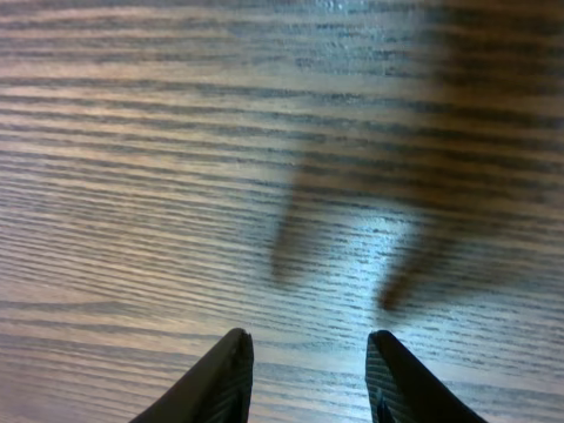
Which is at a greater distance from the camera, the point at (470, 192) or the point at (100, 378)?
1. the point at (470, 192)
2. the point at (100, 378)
2. the point at (100, 378)
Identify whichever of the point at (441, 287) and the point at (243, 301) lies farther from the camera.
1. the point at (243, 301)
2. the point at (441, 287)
1. the point at (243, 301)
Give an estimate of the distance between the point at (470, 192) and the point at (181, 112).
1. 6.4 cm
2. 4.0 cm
1. 6.4 cm
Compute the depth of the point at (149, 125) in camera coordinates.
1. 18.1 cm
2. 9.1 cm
2. 9.1 cm
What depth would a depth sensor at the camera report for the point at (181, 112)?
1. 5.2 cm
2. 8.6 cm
2. 8.6 cm
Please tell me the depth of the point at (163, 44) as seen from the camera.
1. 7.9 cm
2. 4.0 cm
1. 7.9 cm
